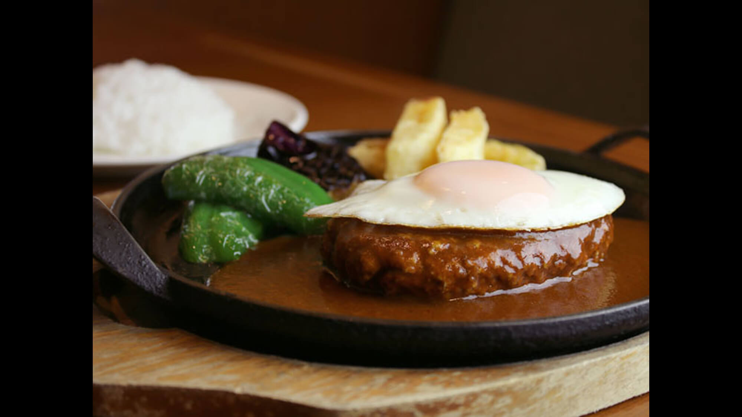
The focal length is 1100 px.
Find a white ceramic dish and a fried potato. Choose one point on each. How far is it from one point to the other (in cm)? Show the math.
White ceramic dish: at (245, 122), depth ≈ 68.0 cm
Fried potato: at (415, 137), depth ≈ 49.1 cm
Gap in the image plane ≈ 10.0 cm
Depth gap = 68.0 − 49.1 = 18.9 cm
Straight-line distance = √(gap in the image plane² + depth gap²) = √(10.0² + 18.9²) = 21.4 cm
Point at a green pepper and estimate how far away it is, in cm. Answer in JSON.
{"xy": [250, 189], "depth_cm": 43.2}
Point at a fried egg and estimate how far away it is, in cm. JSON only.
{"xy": [478, 198], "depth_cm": 39.1}
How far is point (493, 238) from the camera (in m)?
0.385
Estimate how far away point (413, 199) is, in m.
0.395
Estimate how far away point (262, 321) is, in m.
0.352
